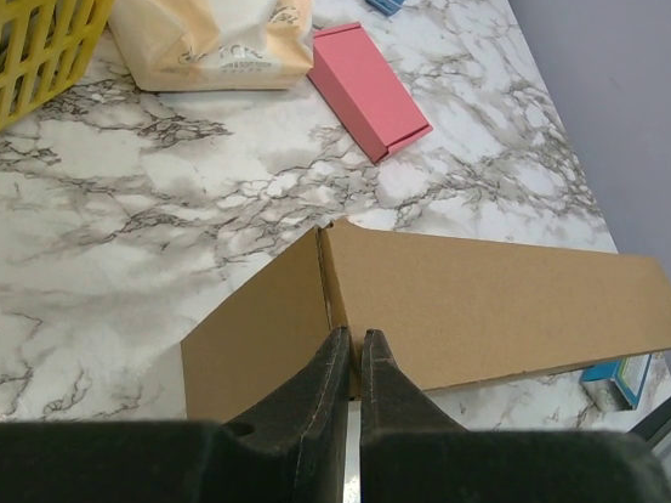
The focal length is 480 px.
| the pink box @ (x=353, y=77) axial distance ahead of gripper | 348 millimeters. |
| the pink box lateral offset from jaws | 15 millimeters to the left. |
